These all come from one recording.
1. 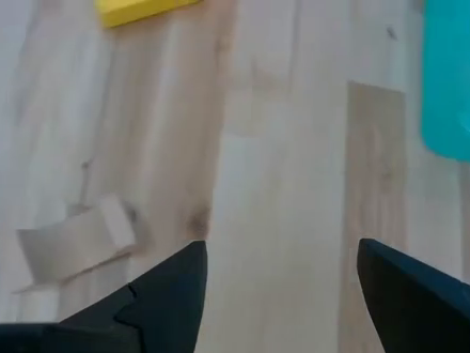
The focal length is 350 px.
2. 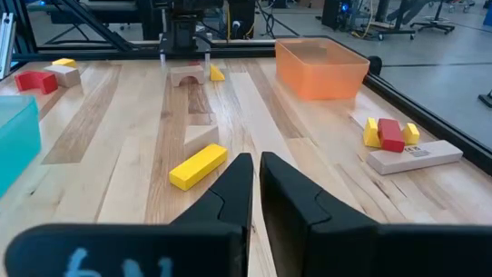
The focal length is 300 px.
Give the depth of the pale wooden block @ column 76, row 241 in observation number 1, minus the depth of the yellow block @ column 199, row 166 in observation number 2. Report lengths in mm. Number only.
-133
